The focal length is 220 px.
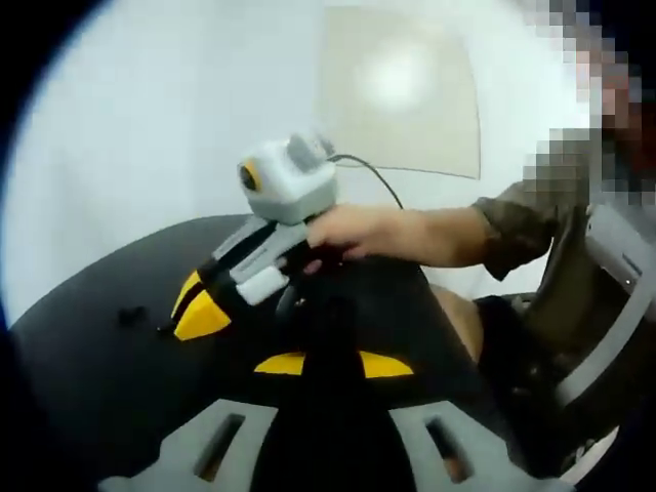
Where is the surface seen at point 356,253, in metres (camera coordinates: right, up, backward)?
(0.022, -0.001, -0.220)

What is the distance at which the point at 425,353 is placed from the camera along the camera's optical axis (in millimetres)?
124

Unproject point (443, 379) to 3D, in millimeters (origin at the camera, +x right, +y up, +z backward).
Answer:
(64, -75, -100)

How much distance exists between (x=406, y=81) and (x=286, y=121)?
0.428 meters

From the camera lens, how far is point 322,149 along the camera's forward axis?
144 mm

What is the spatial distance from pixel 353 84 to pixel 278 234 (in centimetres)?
65.6

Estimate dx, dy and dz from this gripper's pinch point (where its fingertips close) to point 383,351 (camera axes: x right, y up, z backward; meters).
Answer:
(0.035, -0.014, -0.004)

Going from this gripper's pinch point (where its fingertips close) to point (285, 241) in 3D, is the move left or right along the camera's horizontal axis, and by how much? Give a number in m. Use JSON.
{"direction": "left", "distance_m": 0.033}

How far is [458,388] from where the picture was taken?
91 mm

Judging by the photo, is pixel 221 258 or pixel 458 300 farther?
pixel 458 300

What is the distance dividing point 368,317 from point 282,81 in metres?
0.744

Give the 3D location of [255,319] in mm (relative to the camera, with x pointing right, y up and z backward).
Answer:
(-64, -55, -163)

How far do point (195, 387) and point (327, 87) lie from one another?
0.765m

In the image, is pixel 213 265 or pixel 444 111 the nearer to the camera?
pixel 213 265

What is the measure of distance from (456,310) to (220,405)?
303 mm

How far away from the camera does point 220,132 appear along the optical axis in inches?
23.49

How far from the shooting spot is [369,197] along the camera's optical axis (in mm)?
687

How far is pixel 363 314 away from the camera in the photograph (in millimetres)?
171

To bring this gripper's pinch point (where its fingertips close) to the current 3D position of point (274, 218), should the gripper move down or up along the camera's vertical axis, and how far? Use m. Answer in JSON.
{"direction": "up", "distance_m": 0.079}

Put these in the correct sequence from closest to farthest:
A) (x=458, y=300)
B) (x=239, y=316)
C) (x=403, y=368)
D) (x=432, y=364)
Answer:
(x=403, y=368), (x=432, y=364), (x=239, y=316), (x=458, y=300)

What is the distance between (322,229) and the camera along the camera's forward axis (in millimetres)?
172

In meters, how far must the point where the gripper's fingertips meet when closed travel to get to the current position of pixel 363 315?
0.051

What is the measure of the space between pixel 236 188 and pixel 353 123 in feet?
1.463

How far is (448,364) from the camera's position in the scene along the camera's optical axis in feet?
0.364

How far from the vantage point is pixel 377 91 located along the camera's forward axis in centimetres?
55.1

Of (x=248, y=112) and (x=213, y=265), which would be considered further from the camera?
(x=248, y=112)

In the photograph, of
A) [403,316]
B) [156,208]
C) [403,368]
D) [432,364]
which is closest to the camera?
[403,368]
